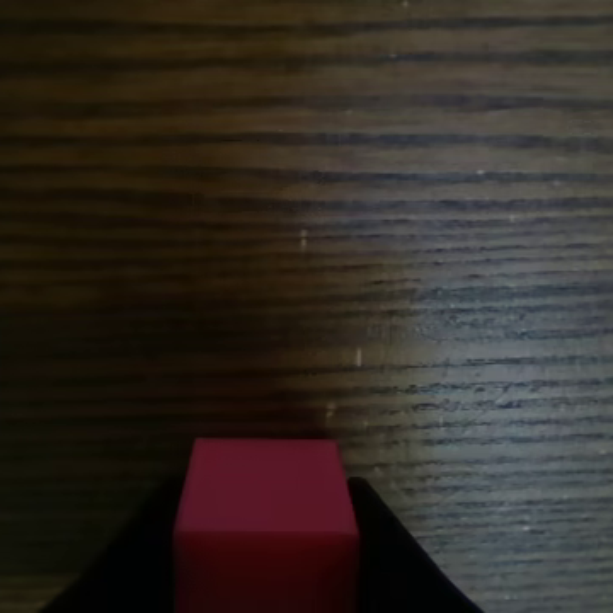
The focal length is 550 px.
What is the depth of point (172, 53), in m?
0.086
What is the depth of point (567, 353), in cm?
9.9
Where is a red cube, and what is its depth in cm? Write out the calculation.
Pixel: (264, 537)
Edges: (176, 526), (355, 526)
Apparent size = 355 - 176 = 179 px
Physical size ≈ 2.4 cm
Distance = focal length · physical size / apparent size = 550 · 2.4 / 179 = 7.4 cm
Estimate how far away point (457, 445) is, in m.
0.102
